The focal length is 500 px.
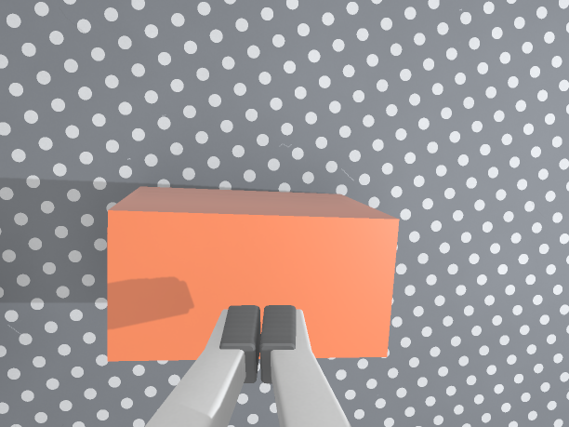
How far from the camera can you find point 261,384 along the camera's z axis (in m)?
0.252

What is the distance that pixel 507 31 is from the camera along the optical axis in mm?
244

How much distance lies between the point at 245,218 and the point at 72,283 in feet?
0.375

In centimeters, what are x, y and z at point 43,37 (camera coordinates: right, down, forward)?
(-10.2, -7.5, 21.4)

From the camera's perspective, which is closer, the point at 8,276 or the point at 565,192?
the point at 8,276

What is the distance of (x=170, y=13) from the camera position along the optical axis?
220 millimetres

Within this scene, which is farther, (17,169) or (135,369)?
(135,369)

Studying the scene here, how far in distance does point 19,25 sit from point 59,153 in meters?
0.055

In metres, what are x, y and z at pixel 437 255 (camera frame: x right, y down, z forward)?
(0.078, 0.021, 0.256)

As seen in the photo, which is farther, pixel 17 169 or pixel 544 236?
pixel 544 236

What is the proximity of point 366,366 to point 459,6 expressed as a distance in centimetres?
18.4

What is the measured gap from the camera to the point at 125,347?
6.37 inches

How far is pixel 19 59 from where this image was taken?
0.701 feet

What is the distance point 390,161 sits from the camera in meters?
0.245

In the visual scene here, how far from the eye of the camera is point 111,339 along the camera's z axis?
0.161m

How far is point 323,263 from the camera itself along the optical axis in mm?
167

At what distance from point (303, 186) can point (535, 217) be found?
4.90 inches
